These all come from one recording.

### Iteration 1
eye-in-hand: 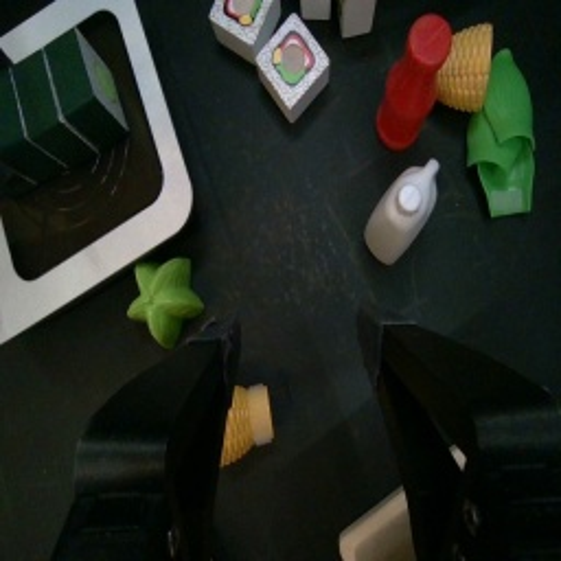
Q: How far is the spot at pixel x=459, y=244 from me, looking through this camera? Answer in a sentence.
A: The spot at pixel x=459, y=244 is at a depth of 9.2 inches.
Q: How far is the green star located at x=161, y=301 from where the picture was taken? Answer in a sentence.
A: The range from the camera to the green star located at x=161, y=301 is 8.5 inches.

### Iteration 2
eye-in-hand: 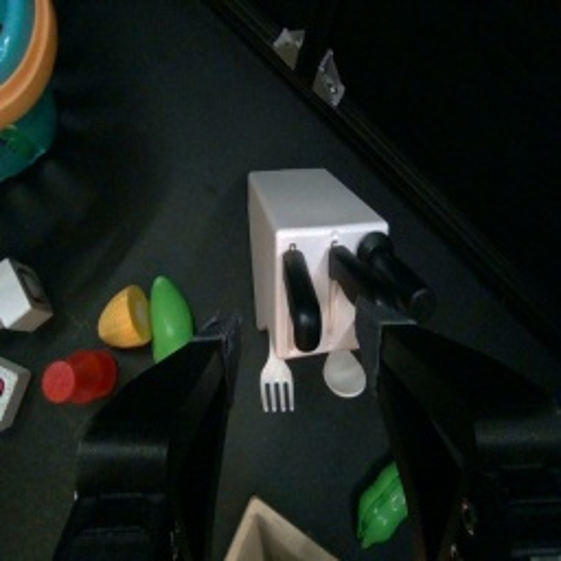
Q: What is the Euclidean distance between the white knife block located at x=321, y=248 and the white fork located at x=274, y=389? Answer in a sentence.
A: The segment joining the white knife block located at x=321, y=248 and the white fork located at x=274, y=389 has a length of 3.5 inches.
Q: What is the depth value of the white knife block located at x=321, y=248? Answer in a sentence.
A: The estimated depth of the white knife block located at x=321, y=248 from the camera is 8.0 inches.
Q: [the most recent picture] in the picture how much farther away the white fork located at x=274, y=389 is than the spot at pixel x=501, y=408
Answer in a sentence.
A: The difference in camera distance, the white fork located at x=274, y=389 minus the spot at pixel x=501, y=408, is 6.9 inches.
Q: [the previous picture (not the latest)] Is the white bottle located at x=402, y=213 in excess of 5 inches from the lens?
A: Yep

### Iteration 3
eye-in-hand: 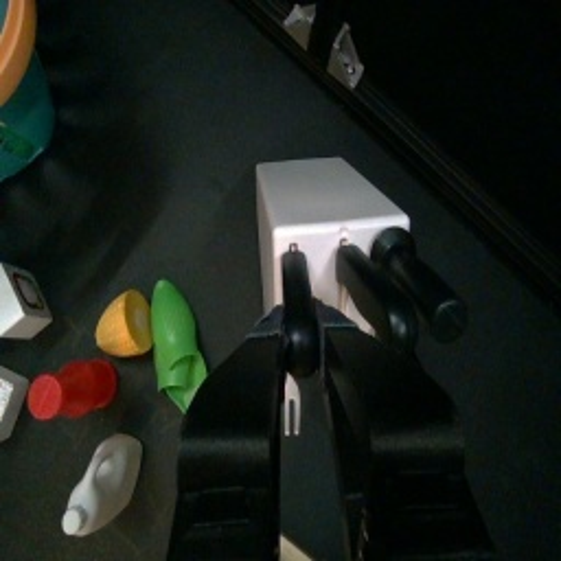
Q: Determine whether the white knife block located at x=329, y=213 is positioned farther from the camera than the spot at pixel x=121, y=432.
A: Nope
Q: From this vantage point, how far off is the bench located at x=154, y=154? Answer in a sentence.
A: The camera depth at the bench located at x=154, y=154 is 12.2 inches.
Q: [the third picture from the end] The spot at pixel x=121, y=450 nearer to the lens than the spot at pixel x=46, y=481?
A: Yep
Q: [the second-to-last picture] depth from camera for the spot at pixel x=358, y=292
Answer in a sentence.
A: The spot at pixel x=358, y=292 is at a depth of 6.8 inches.
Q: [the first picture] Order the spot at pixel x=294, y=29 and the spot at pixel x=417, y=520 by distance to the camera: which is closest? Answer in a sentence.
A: Out of the spot at pixel x=294, y=29 and the spot at pixel x=417, y=520, closest to the camera is the spot at pixel x=417, y=520.
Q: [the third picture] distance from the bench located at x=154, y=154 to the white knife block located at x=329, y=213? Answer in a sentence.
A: Taking depth into account, the bench located at x=154, y=154 and the white knife block located at x=329, y=213 are 7.8 inches apart.
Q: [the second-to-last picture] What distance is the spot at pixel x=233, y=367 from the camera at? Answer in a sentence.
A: The estimated depth of the spot at pixel x=233, y=367 from the camera is 5.3 inches.
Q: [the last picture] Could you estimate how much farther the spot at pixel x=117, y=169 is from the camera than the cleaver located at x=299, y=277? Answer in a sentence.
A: Subtracting the depth of the cleaver located at x=299, y=277 from that of the spot at pixel x=117, y=169 gives 6.2 inches.
